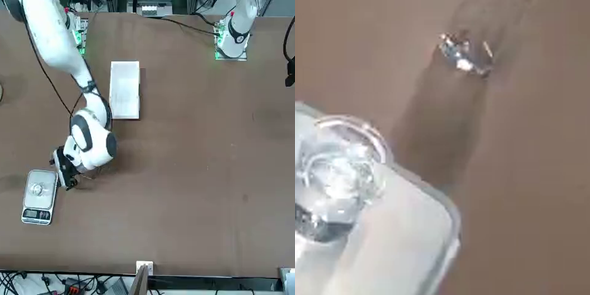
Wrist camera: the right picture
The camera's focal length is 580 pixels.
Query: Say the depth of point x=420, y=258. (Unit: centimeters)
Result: 35.3
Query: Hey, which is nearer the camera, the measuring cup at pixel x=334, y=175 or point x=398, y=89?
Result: measuring cup at pixel x=334, y=175
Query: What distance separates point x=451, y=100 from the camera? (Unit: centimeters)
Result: 52.2
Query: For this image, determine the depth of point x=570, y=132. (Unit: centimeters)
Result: 56.9
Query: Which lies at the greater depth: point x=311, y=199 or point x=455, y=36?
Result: point x=455, y=36
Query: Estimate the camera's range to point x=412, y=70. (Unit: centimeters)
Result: 52.5
